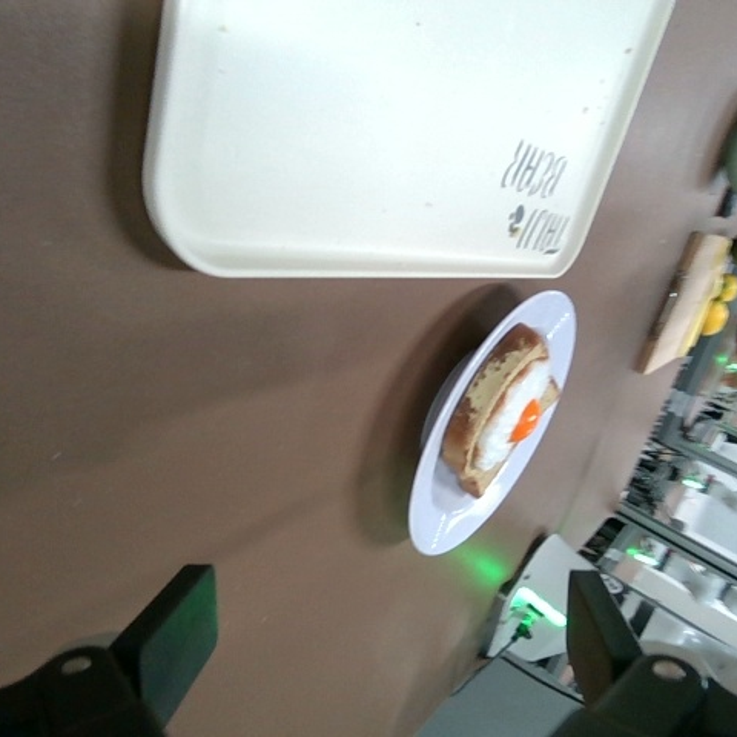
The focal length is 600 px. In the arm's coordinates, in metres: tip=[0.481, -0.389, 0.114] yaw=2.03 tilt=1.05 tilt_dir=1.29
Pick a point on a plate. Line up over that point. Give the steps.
Plate: pixel (447, 515)
Spot straight below the gripper: (139, 412)
Offset right in the image ≈ 0.164 m
Offset up in the image ≈ -0.226 m
Image right, in the arm's axes = (cos(yaw), sin(yaw)) = (cos(2.03), sin(2.03)) = (-0.443, 0.896)
Image up, in the arm's axes = (-sin(yaw), cos(yaw)) = (-0.896, -0.443)
Move = offset right · image right + offset up · image up = 0.164 · (-0.443, 0.896) + (-0.226) · (-0.896, -0.443) = (0.130, 0.247) m
New position = tip + move = (0.481, -0.389) + (0.130, 0.247) = (0.611, -0.142) m
Distance to move = √(0.130² + 0.247²) = 0.279 m
Already lined up (within 0.02 m)? 0.279 ≥ 0.02, so no
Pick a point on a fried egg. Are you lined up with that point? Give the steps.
Fried egg: pixel (515, 418)
Spot straight below the gripper: (139, 412)
Offset right in the image ≈ 0.200 m
Offset up in the image ≈ -0.133 m
Image right, in the arm's axes = (cos(yaw), sin(yaw)) = (cos(2.03), sin(2.03)) = (-0.443, 0.896)
Image up, in the arm's axes = (-sin(yaw), cos(yaw)) = (-0.896, -0.443)
Move = offset right · image right + offset up · image up = 0.200 · (-0.443, 0.896) + (-0.133) · (-0.896, -0.443) = (0.031, 0.238) m
New position = tip + move = (0.481, -0.389) + (0.031, 0.238) = (0.512, -0.151) m
Distance to move = √(0.031² + 0.238²) = 0.240 m
Lined up (within 0.02 m)? 0.240 ≥ 0.02, so no
